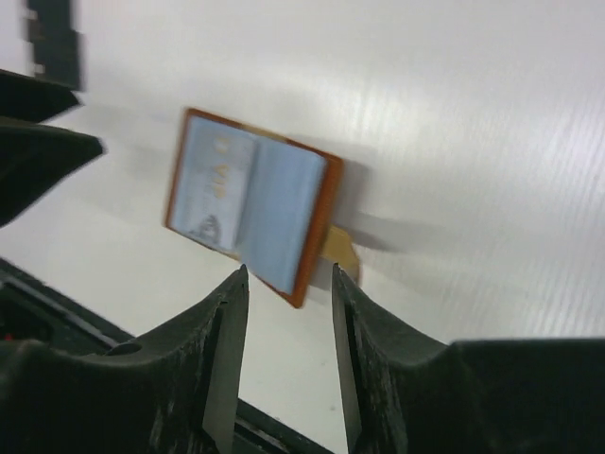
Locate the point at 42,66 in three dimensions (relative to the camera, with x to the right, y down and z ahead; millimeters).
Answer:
(-272, -168, 380)

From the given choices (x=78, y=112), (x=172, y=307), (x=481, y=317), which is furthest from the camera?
(x=78, y=112)

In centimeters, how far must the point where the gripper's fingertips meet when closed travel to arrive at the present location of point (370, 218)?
11.4

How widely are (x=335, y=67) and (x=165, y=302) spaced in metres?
0.249

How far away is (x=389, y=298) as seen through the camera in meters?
0.249

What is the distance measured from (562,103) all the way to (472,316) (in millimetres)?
130

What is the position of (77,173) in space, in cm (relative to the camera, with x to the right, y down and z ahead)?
(-23.2, -5.7, 37.5)

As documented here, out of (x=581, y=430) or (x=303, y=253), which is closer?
(x=581, y=430)

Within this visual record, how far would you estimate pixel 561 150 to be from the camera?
7.78 inches

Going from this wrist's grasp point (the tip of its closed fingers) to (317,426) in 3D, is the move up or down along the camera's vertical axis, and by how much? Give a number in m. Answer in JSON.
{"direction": "down", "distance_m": 0.134}

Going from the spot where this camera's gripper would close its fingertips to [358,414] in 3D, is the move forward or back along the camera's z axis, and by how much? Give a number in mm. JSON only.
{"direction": "back", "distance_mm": 75}

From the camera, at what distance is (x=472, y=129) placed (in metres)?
0.215

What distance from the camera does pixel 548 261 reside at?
20.7cm

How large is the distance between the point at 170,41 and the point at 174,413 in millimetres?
318

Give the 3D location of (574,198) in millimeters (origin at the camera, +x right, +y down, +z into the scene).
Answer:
(145, -17, 198)

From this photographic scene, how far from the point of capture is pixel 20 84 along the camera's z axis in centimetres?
23.0

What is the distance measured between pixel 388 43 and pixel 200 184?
169 millimetres

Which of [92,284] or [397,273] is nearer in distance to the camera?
[397,273]

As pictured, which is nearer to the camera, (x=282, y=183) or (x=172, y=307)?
(x=282, y=183)

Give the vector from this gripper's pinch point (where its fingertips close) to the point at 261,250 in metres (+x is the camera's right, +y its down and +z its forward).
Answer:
(-0.026, -0.004, 0.121)

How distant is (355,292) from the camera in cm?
11.5

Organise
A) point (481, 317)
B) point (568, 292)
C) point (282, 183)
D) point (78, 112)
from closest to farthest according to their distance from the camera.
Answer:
point (568, 292)
point (481, 317)
point (282, 183)
point (78, 112)

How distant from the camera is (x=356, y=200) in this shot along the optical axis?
0.824 ft

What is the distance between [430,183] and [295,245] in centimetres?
9.3

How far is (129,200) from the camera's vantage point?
0.347m

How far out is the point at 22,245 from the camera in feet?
1.425

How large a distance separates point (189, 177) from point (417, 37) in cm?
19.3
